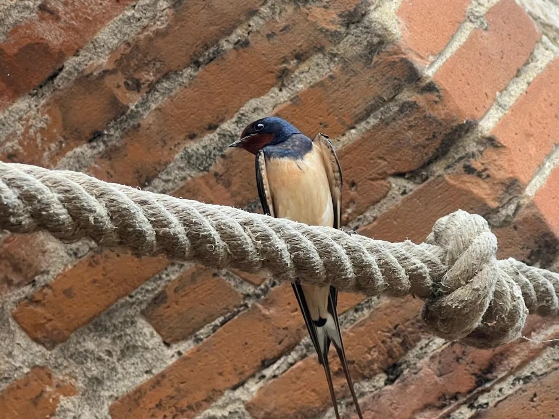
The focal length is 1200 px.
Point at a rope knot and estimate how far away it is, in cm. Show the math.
Position in the image: (472, 286)
Opposite edges: (455, 212), (487, 347)
Size in pixels = √((487 − 455)² + (347 − 212)²) = 139 px
Real size ≈ 8.0 cm
Depth = focal length × real size ÷ size in pixels = 1200 × 8.0 ÷ 139 = 69.1 cm
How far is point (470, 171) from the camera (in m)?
0.86
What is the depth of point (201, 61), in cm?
87.0
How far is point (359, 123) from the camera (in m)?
0.88
